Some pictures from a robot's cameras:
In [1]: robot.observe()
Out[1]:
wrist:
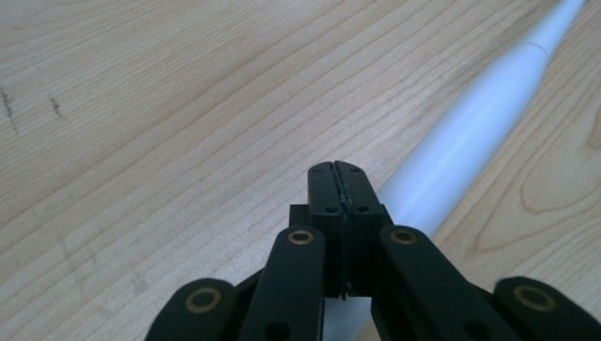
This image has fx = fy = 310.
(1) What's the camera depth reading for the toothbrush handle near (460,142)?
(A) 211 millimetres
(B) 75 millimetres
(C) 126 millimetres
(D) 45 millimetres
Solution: C
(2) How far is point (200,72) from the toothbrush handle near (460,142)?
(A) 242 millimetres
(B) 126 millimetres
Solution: B
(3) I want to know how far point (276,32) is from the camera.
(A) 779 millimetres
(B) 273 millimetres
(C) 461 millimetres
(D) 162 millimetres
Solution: D
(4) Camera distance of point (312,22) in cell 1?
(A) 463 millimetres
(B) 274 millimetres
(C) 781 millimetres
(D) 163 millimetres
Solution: D
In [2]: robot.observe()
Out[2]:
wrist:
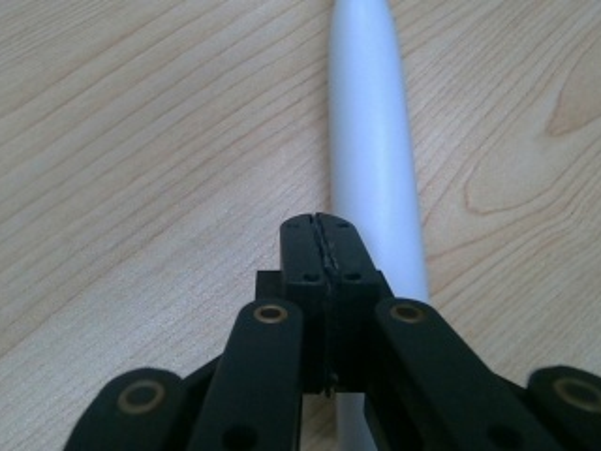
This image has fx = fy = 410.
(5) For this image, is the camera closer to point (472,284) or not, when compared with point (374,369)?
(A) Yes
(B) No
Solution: B
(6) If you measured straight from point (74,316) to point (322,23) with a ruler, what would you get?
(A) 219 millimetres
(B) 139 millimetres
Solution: B
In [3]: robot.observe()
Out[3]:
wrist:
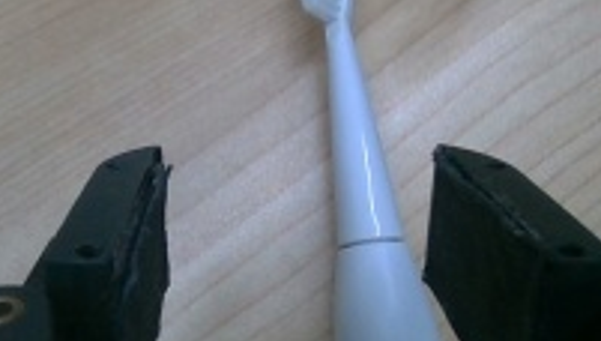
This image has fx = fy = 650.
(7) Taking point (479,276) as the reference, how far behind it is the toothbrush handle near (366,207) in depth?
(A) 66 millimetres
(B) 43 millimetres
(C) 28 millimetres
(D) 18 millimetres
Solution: A
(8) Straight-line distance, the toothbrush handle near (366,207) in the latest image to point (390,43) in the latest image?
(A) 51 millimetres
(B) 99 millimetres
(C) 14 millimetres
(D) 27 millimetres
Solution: A
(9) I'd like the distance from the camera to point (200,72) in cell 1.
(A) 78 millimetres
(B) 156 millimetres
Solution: B
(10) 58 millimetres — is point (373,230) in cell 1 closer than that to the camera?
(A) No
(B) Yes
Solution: A
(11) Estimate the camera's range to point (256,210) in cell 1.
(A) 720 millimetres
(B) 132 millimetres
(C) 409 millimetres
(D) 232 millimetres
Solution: B
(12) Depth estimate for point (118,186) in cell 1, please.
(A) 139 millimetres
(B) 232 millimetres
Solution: A
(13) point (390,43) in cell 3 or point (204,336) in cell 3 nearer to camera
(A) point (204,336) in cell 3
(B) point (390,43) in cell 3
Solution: A
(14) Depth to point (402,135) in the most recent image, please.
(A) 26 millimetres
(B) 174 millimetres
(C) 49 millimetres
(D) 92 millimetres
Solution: B
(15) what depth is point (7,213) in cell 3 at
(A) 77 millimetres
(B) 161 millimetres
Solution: B
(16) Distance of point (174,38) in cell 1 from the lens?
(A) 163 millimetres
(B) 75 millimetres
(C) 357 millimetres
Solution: A
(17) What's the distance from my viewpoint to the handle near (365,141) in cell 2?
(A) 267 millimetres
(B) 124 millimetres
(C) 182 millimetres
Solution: B
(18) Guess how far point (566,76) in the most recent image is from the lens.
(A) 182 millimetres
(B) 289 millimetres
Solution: A
